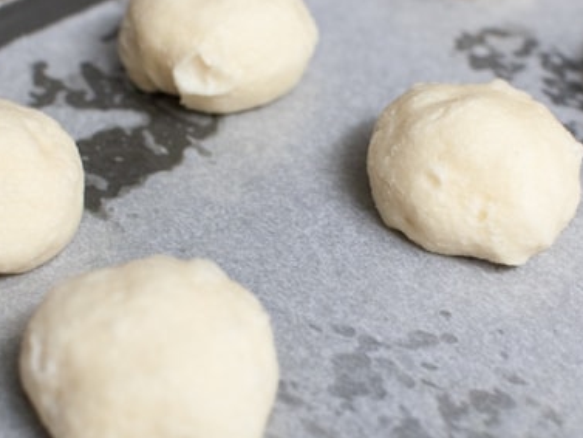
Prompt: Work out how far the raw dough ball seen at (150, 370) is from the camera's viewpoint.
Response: Approx. 39.0 centimeters

